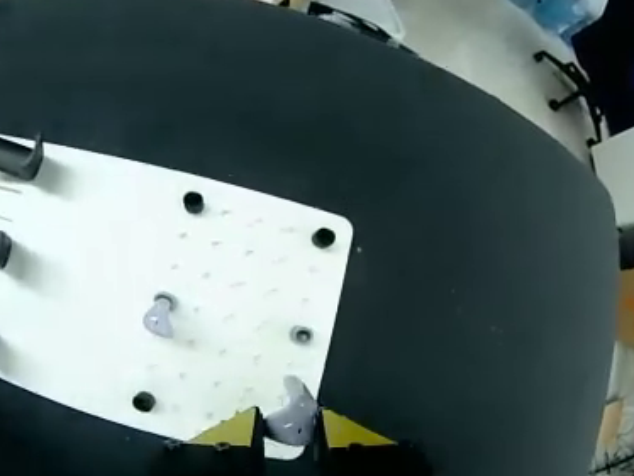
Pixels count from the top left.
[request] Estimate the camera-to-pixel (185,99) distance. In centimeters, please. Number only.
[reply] 22.8
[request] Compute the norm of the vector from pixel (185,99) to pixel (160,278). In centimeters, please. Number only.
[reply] 12.8
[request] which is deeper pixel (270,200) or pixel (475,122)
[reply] pixel (475,122)
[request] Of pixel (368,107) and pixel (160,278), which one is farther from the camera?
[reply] pixel (368,107)
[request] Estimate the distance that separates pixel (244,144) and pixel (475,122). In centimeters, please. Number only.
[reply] 21.4
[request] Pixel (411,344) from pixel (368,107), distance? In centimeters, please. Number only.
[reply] 18.1
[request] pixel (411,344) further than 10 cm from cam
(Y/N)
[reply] Y
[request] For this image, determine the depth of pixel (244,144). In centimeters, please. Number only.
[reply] 23.2
